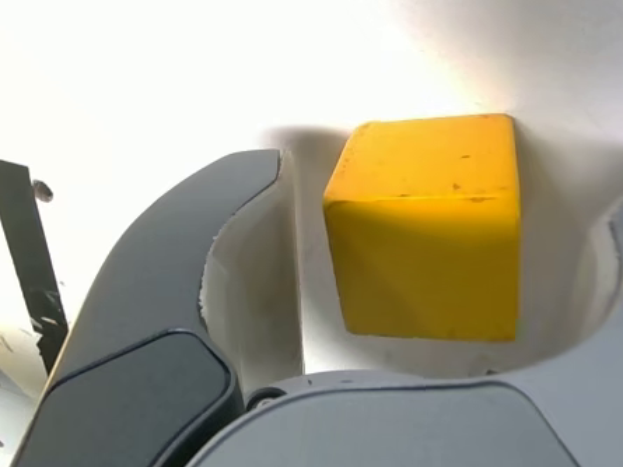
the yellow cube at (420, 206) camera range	10.6 cm.
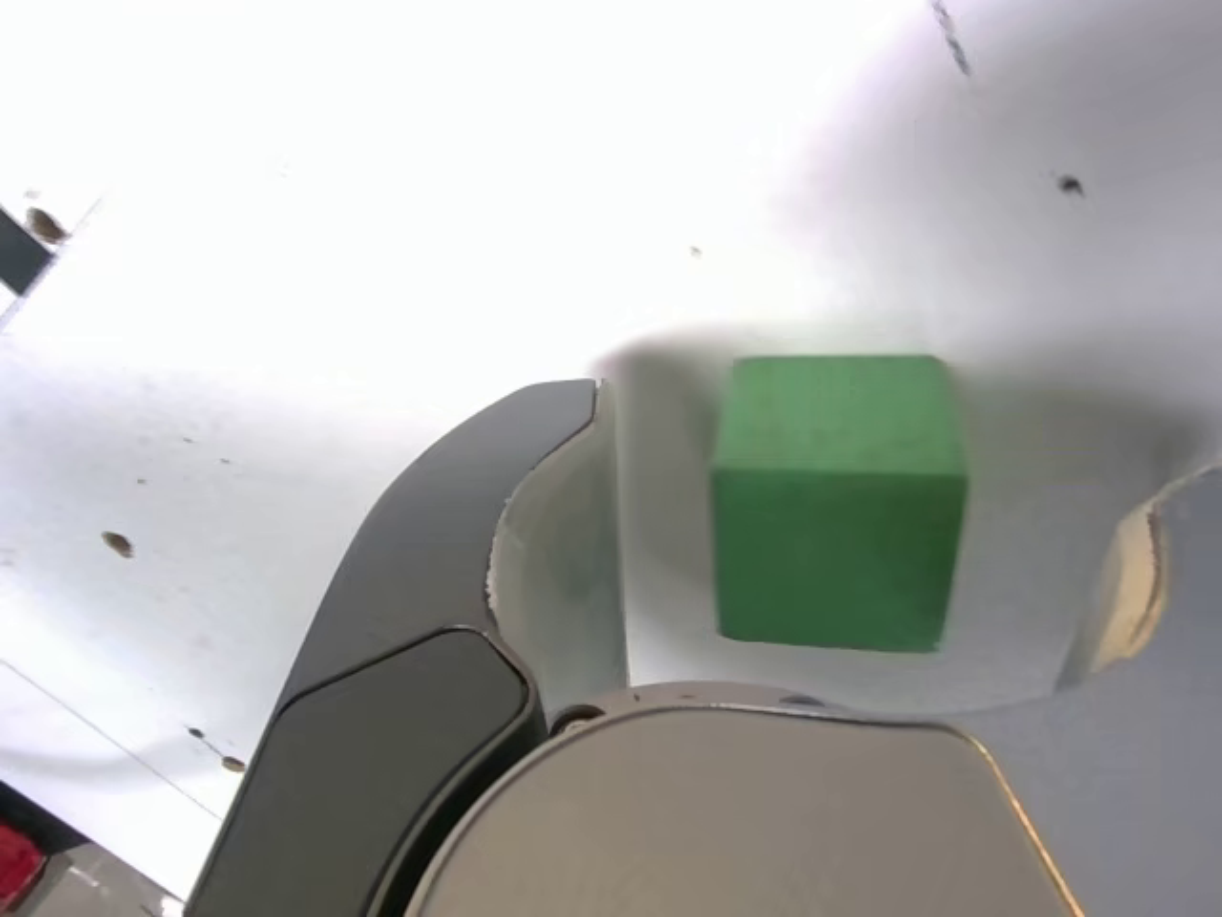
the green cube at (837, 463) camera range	11.2 cm.
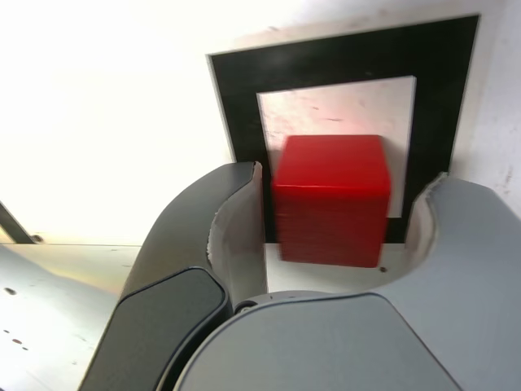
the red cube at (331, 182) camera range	10.9 cm.
